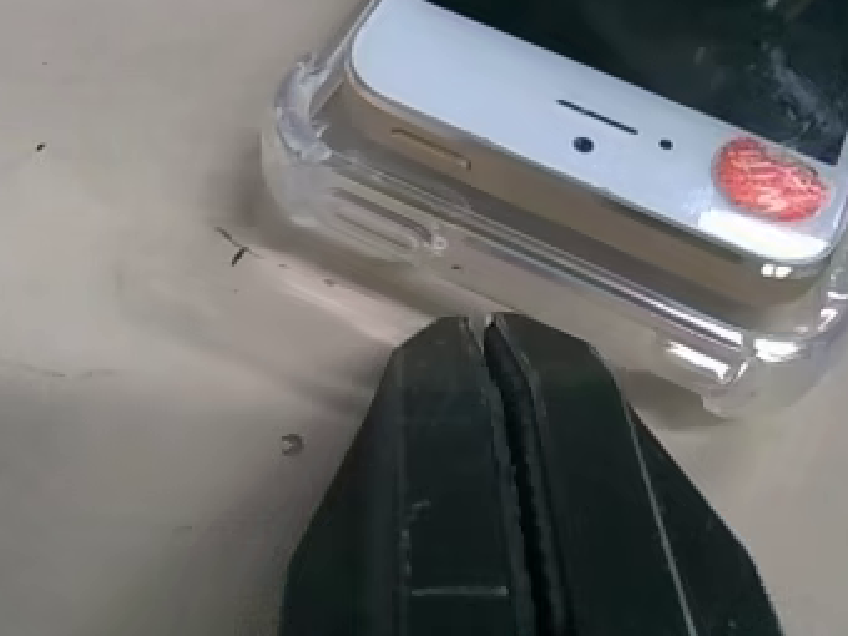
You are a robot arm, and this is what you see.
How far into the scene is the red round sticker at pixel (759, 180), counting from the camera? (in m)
0.104 meters.
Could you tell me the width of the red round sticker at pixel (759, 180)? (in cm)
1.2 centimeters.
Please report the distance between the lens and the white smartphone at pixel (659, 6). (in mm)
116 millimeters.
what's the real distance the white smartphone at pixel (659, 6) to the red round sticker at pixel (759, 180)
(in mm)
26 millimeters.
